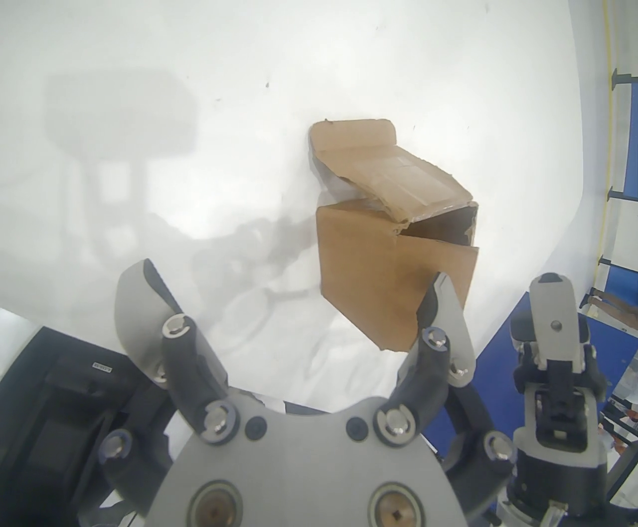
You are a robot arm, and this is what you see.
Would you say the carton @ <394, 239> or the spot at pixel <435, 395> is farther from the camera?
The carton @ <394, 239>
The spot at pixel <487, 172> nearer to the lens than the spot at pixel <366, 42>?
No
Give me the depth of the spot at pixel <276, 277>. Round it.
19 centimeters
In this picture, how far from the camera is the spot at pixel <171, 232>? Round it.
15 centimeters
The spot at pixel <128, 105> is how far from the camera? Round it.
12 centimeters
